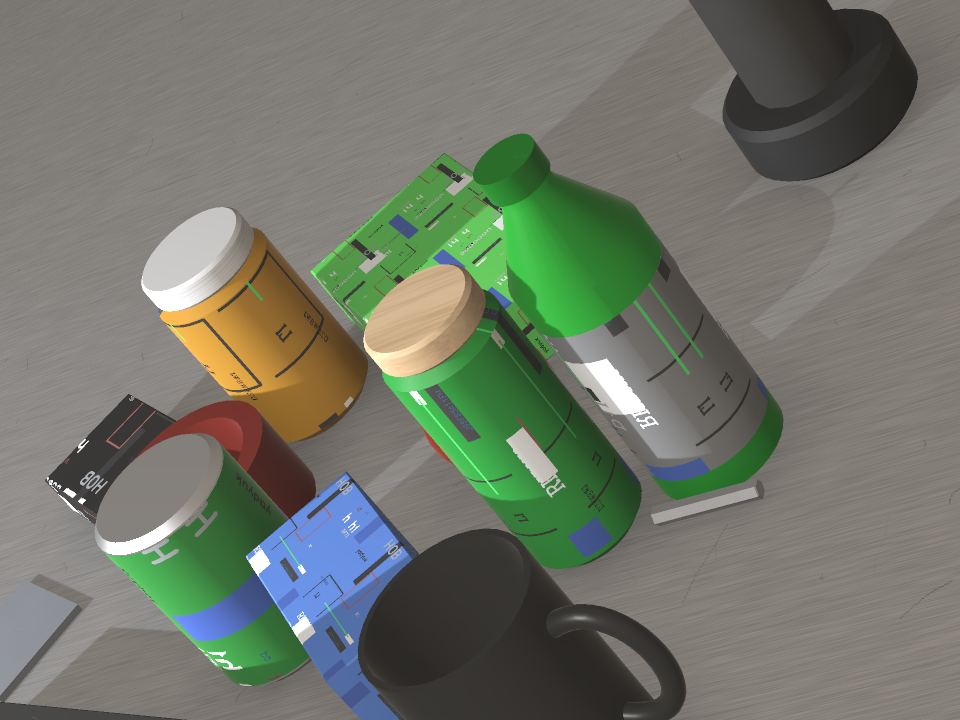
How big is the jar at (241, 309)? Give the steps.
Physical span ~ 13.3 cm
Endpoints: (172, 231), (340, 419)
Span in the image = sqrt((340 - 172)**2 + (419 - 231)**2) = 252 px
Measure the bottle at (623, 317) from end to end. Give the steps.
Physical span ~ 19.0 cm
Endpoints: (492, 146), (748, 478)
Span in the image = sqrt((748 - 492)**2 + (478 - 146)**2) = 419 px
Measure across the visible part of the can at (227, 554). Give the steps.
Physical span ~ 7.3 cm
Endpoints: (166, 615), (277, 506)
Span in the image = sqrt((277 - 166)**2 + (615 - 506)**2) = 156 px
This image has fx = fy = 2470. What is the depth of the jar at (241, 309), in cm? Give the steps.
Depth = focal length * physical span / span in the image = 2470 * 13.3 / 252 = 130.4 cm
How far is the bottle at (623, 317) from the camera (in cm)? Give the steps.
Depth = focal length * physical span / span in the image = 2470 * 19.0 / 419 = 112.0 cm
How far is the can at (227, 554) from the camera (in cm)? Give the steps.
Depth = focal length * physical span / span in the image = 2470 * 7.3 / 156 = 115.6 cm
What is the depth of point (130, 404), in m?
1.405
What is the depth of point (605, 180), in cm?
134.0
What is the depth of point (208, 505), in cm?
113.2
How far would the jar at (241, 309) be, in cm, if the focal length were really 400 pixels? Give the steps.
Depth = focal length * physical span / span in the image = 400 * 13.3 / 252 = 21.1 cm
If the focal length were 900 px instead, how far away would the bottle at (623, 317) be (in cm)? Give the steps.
Depth = focal length * physical span / span in the image = 900 * 19.0 / 419 = 40.8 cm
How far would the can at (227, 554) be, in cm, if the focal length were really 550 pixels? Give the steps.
Depth = focal length * physical span / span in the image = 550 * 7.3 / 156 = 25.7 cm
